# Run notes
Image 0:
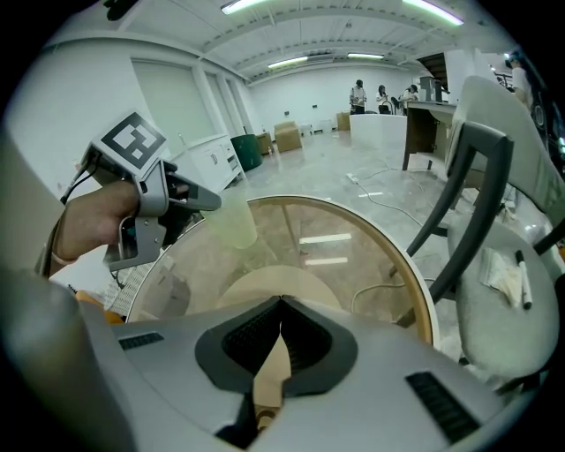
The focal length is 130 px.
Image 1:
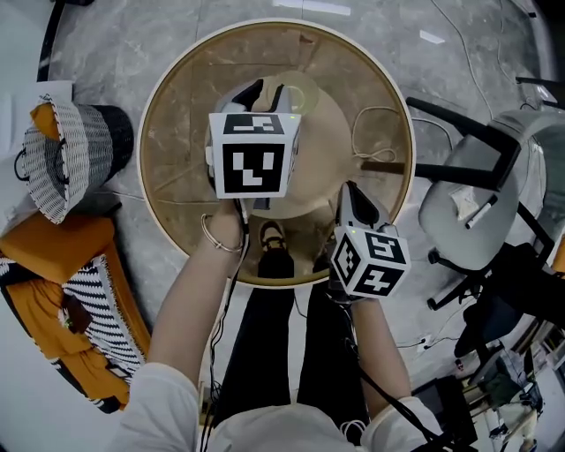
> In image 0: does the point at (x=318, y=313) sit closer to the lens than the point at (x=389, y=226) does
Yes.
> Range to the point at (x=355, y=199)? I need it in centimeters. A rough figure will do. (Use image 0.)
99
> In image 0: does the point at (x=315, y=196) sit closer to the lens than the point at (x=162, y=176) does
No.
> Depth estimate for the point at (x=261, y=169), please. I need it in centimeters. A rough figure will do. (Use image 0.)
224
